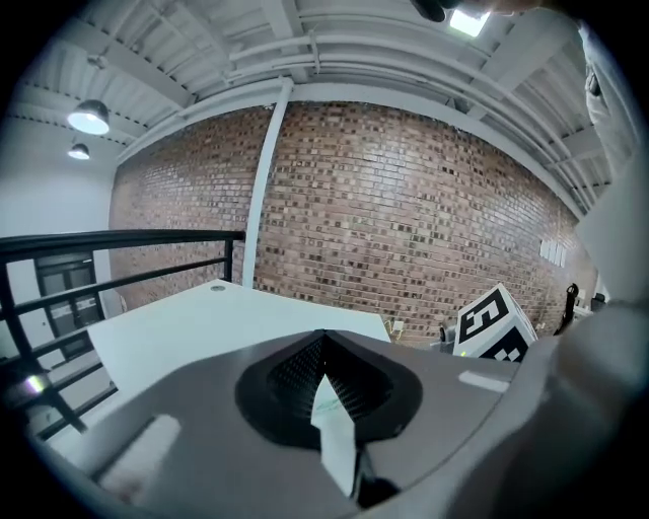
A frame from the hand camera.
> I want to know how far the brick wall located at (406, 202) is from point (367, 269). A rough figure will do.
~636 mm
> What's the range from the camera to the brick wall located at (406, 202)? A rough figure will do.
~1119 mm
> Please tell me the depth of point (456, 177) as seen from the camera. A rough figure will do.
~1021 mm
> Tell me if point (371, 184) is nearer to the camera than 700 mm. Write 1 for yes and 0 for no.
0
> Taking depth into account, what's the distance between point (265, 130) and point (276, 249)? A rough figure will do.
~1182 mm
